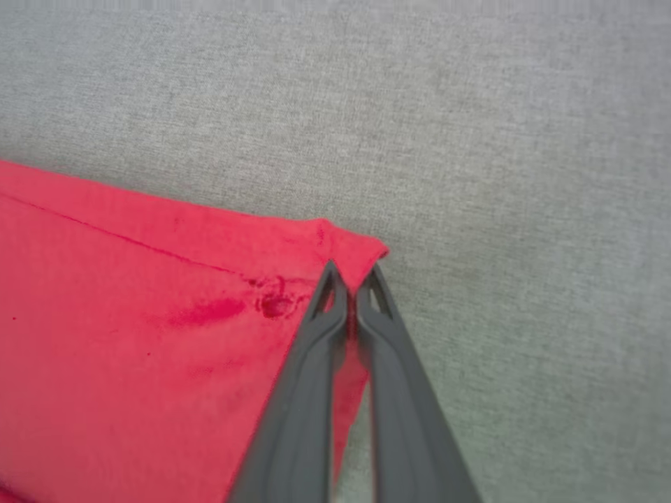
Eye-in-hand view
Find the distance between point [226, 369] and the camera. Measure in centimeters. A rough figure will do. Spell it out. fourteen centimetres
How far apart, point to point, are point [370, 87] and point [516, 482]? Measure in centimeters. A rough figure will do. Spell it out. seventeen centimetres
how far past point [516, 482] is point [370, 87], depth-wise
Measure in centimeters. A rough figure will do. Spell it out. four centimetres
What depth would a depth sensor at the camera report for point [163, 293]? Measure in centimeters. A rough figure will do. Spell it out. fifteen centimetres
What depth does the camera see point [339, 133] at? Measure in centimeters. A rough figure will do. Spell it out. fifteen centimetres
